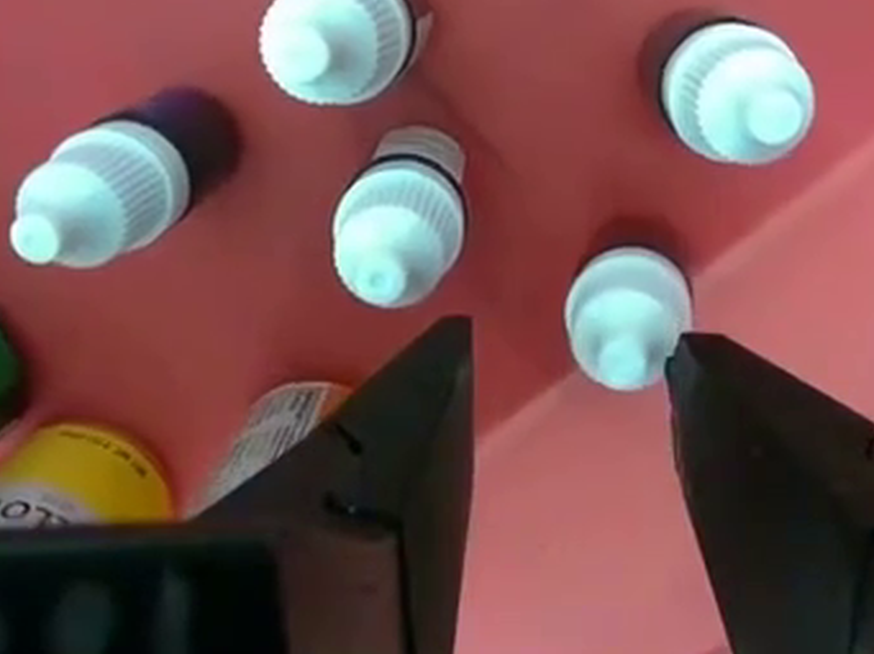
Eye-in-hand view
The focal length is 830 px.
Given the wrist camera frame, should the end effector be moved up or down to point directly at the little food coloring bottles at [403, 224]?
The answer is up.

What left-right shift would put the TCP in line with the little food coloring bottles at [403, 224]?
2.3 cm to the left, more or less.

